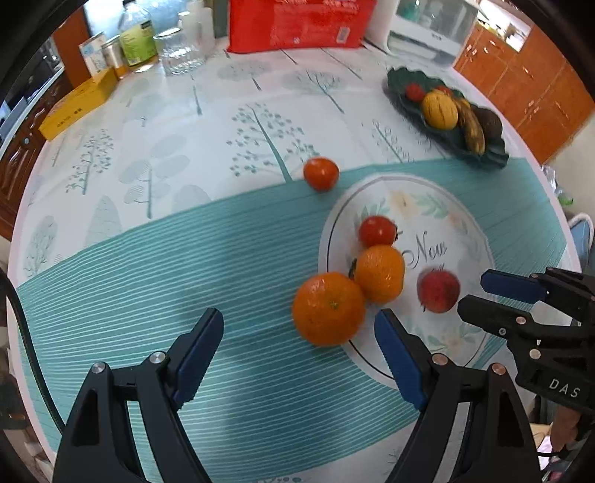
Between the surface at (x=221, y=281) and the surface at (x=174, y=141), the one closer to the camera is the surface at (x=221, y=281).
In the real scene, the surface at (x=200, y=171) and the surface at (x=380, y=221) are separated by 0.161 meters, point to point.
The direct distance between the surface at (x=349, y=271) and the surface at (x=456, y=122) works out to 0.256 meters.
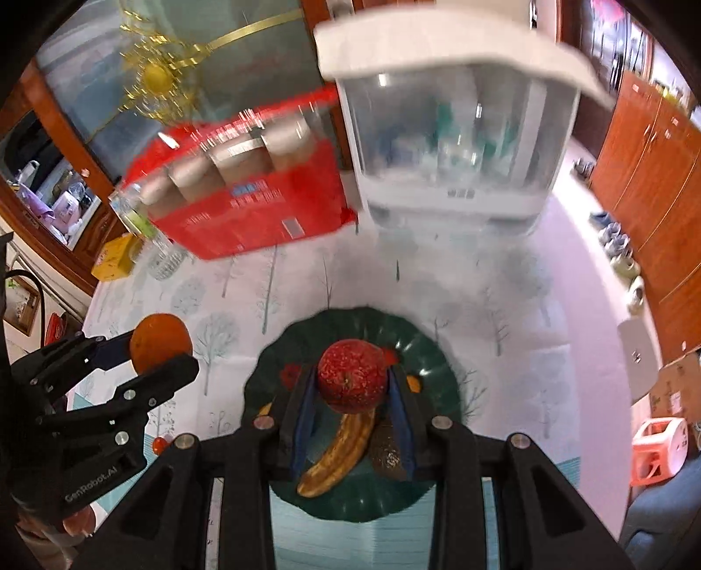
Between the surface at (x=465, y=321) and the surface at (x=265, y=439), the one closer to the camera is the surface at (x=265, y=439).
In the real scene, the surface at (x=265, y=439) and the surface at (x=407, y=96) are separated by 0.286 meters, point to point.
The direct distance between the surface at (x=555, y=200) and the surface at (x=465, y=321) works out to 0.327 meters.
